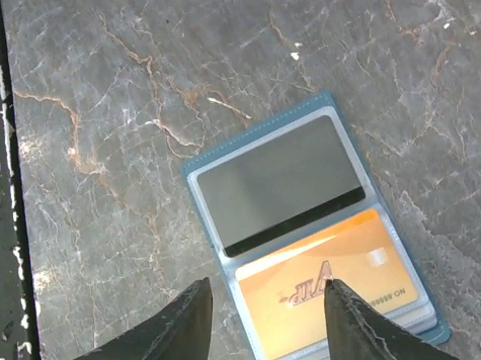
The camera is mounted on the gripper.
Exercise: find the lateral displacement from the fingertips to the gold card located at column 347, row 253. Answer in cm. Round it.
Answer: For the gold card located at column 347, row 253: 4 centimetres right.
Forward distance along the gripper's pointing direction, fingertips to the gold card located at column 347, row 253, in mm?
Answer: I'd say 60 millimetres.
